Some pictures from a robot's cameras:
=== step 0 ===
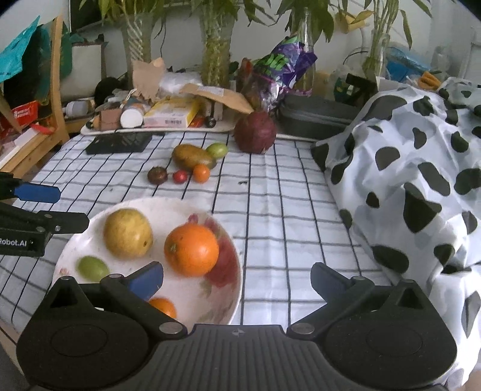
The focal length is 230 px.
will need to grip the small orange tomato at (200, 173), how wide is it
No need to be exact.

0.03 metres.

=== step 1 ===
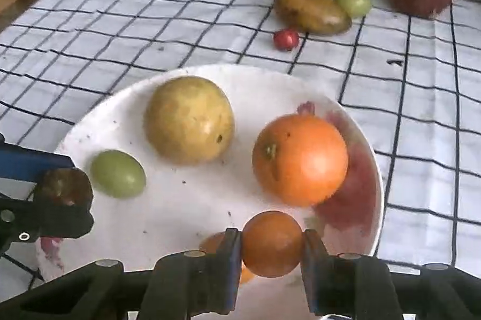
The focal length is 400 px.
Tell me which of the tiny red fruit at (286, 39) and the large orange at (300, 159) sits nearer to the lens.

The large orange.

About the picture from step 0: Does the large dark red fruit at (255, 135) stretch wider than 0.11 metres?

No.

